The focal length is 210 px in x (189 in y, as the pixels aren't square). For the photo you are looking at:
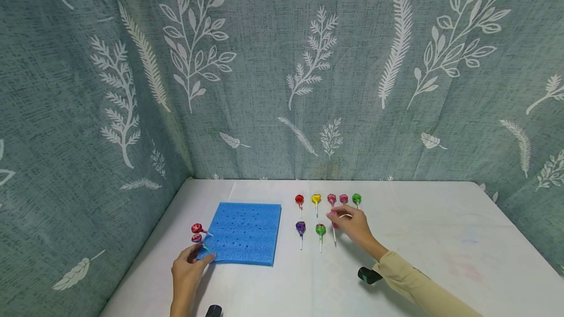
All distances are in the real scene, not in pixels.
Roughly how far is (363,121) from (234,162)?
0.44m

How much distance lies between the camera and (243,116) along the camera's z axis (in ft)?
2.09

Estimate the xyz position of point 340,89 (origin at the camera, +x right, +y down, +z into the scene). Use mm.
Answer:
(139, -205, 574)

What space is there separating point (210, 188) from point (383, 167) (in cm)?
58.8

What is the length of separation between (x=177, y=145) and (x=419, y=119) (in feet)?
2.45

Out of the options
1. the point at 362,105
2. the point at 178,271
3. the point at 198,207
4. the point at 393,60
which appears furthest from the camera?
the point at 198,207

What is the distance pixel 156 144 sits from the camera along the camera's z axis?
600 mm

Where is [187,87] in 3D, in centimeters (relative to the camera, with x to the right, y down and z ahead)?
(-27.5, -21.5, 57.9)

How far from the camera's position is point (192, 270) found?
0.46 metres

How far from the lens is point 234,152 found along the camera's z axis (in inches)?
27.71

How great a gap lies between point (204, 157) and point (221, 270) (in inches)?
15.23

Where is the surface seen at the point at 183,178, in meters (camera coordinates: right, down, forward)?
(-0.377, 0.078, 0.759)

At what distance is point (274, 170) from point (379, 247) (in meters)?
0.41

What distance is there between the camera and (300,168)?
0.72 meters

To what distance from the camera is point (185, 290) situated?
0.43 metres

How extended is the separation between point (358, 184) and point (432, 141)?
25.9 centimetres

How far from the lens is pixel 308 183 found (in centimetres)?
70.8

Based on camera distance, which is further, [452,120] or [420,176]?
[420,176]

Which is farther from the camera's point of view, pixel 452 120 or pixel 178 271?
pixel 452 120

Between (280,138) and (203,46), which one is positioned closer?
(203,46)

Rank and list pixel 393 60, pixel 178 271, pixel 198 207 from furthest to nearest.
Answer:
1. pixel 198 207
2. pixel 393 60
3. pixel 178 271

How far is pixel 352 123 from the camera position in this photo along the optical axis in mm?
633

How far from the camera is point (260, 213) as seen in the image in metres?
0.62
